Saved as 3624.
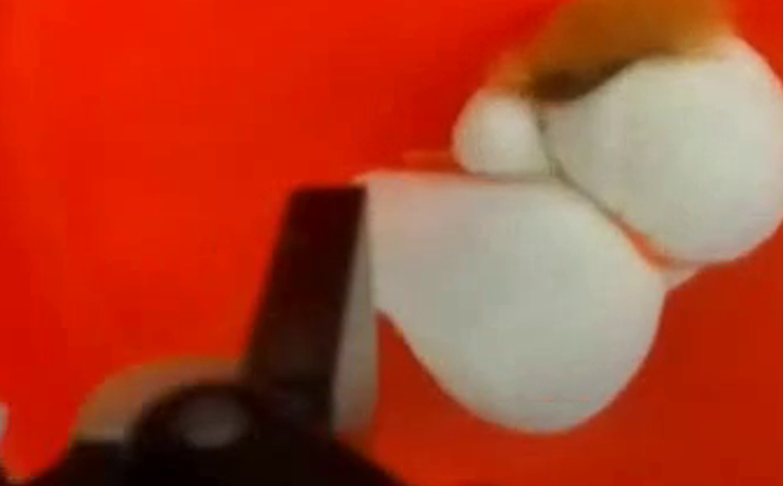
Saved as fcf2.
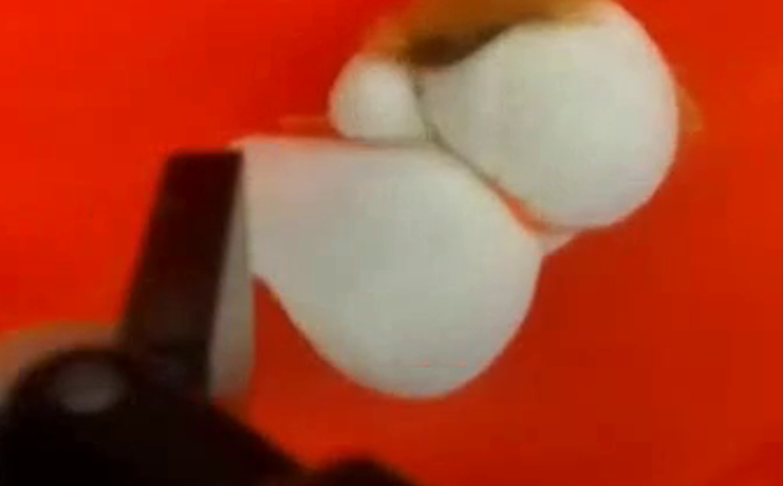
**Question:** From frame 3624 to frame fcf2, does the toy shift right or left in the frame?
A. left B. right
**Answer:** A. left

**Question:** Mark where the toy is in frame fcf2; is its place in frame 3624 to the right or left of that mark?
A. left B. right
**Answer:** B. right

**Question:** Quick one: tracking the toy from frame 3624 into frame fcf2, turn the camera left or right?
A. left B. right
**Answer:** A. left

